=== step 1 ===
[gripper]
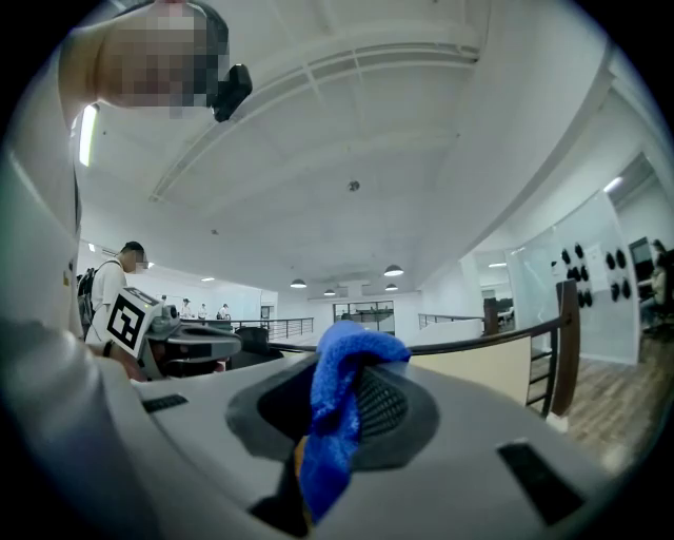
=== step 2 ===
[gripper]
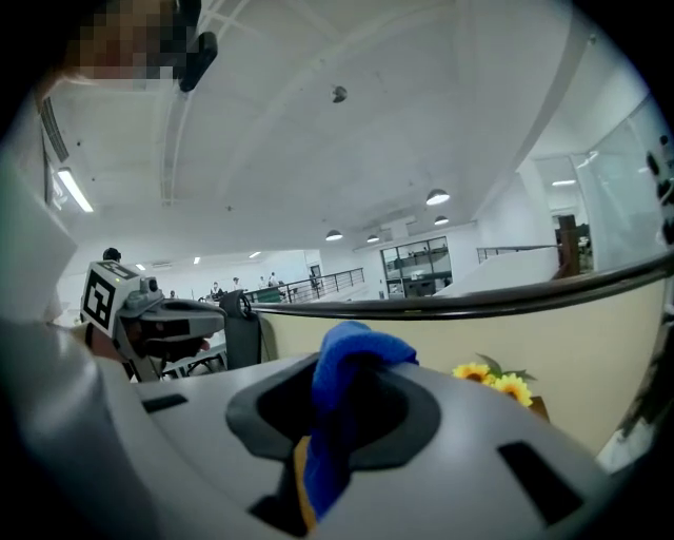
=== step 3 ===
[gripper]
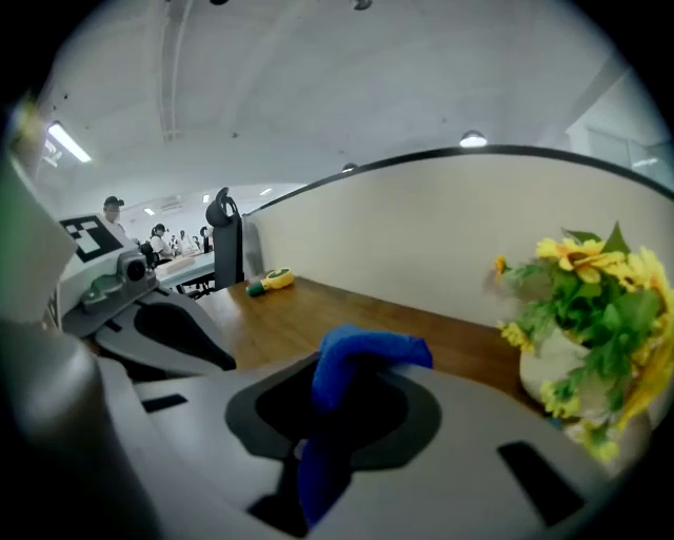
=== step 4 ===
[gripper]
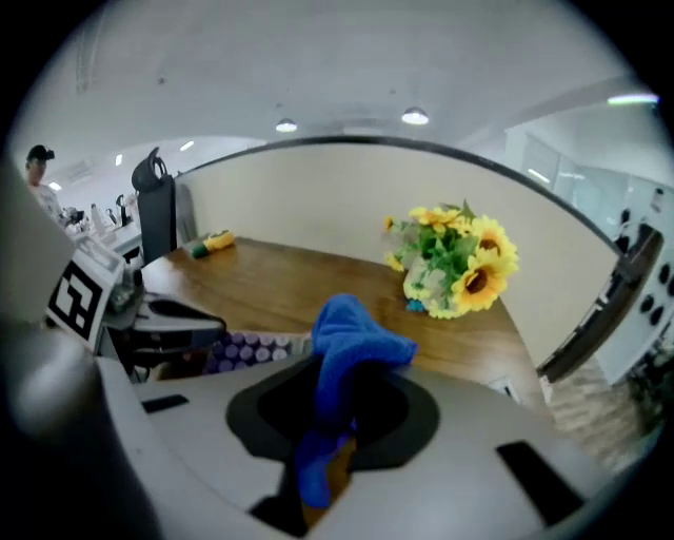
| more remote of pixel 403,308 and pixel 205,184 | pixel 205,184 |
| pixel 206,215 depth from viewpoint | 1.7 feet |
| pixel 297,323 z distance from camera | 0.8 feet |
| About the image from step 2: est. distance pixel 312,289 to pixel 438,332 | 19.5 feet |
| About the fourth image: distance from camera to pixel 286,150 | 1.1 feet |
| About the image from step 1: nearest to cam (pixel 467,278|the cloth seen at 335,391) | the cloth seen at 335,391 |
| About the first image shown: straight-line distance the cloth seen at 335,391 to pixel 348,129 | 8.8 feet |
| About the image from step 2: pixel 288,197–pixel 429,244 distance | 17.9 feet |
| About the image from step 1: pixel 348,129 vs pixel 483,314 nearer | pixel 348,129 |
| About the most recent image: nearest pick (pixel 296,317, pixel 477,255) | pixel 477,255 |
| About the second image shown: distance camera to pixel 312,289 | 20.1 feet |
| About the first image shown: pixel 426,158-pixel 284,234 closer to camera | pixel 426,158 |
